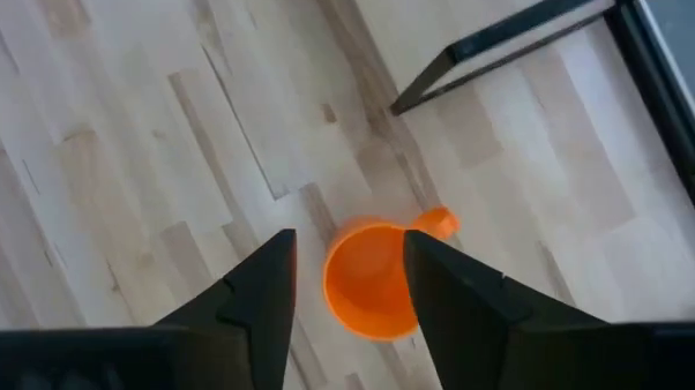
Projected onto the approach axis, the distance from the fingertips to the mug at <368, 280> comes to 21 cm.
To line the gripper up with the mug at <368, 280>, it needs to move 3 cm right.
